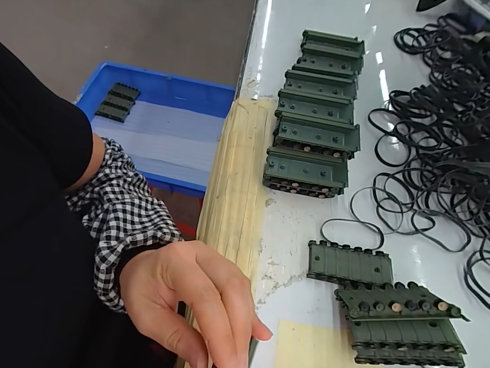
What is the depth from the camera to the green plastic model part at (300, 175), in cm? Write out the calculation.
Edge pixels: (264, 166), (348, 181)
Real size across the line of sight ≈ 10.9 cm
Size in pixels = √((348 − 264)² + (181 − 166)²) = 85 px
Focal length ≈ 250 px
Depth = focal length × real size / size in pixels = 250 × 10.9 / 85 = 32.1 cm
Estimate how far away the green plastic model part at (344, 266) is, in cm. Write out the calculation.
Edge pixels: (308, 258), (392, 274)
Real size across the line of sight ≈ 9.6 cm
Size in pixels = √((392 − 308)² + (274 − 258)²) = 86 px
Depth = focal length × real size / size in pixels = 250 × 9.6 / 86 = 27.9 cm
